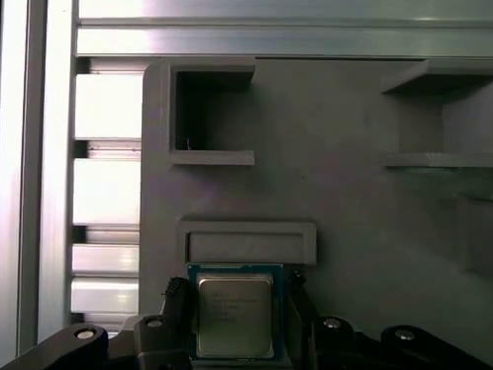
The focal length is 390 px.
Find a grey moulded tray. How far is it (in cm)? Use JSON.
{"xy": [457, 107], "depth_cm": 16.2}
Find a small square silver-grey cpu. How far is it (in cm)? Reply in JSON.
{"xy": [234, 302], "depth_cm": 15.0}
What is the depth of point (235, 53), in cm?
18.5
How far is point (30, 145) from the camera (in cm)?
18.7
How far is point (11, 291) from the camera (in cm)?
18.2
